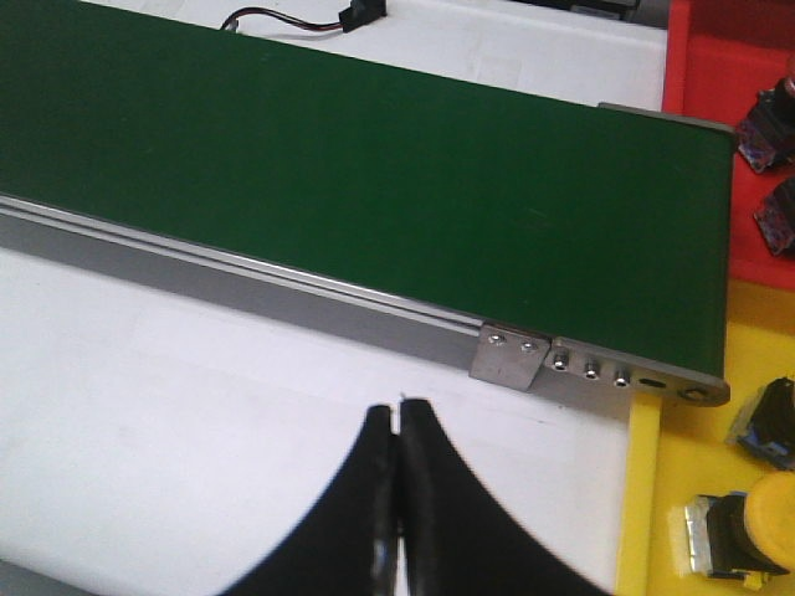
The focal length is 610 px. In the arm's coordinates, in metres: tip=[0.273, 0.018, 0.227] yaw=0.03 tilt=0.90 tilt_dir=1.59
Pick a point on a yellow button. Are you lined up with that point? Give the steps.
Yellow button: pixel (772, 497)
Spot straight below the gripper: (404, 559)
Gap right in the image ≈ 0.146 m
Gap up in the image ≈ 0.020 m
Image right, in the arm's axes = (cos(yaw), sin(yaw)) = (cos(0.03), sin(0.03)) = (1.000, 0.030)
Image up, in the arm's axes = (-sin(yaw), cos(yaw)) = (-0.030, 1.000)
Move = gap right * image right + gap up * image up = 0.146 * (1.000, 0.030) + 0.020 * (-0.030, 1.000) = (0.145, 0.024) m
Target = tip + move = (0.273, 0.018) + (0.145, 0.024) = (0.418, 0.042) m
Distance to move = sqrt(0.145^2 + 0.024^2) = 0.147 m
Lined up (within 0.02 m)? 0.147 >= 0.02, so no
